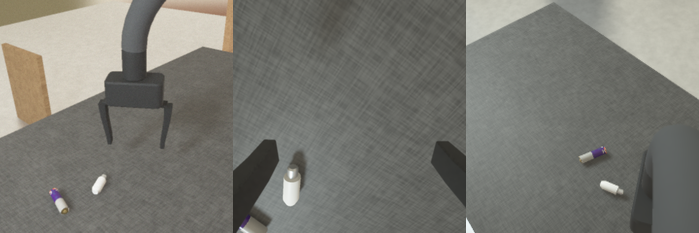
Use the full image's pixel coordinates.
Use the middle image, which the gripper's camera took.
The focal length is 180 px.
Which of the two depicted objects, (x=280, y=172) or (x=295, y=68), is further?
(x=280, y=172)

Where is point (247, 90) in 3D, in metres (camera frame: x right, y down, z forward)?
(-0.100, -0.025, 0.170)

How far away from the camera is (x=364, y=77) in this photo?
0.170m

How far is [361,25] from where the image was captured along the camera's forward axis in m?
0.153

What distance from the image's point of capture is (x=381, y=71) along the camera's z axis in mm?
168

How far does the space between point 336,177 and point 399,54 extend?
15.0cm

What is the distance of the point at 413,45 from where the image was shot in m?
0.161

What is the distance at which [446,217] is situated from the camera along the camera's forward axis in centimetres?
24.5

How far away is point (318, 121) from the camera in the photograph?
0.608 ft

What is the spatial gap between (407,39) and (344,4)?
0.061 metres

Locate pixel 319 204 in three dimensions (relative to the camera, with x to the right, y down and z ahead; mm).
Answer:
(-39, 114, 231)

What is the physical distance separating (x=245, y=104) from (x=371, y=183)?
167 mm

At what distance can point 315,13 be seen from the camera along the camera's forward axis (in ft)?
0.485

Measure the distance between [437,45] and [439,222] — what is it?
0.226 metres

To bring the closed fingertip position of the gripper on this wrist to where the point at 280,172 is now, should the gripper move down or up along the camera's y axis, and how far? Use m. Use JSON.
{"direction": "down", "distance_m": 0.042}

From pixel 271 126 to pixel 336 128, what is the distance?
0.069m

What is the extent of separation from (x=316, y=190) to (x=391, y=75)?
0.162 m

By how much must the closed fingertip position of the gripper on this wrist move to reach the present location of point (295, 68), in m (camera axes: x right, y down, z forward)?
(-0.054, -0.069, 0.037)

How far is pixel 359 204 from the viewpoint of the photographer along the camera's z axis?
0.233 m

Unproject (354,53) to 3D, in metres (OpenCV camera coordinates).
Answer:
(0.004, -0.057, 0.161)

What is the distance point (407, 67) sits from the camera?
168mm
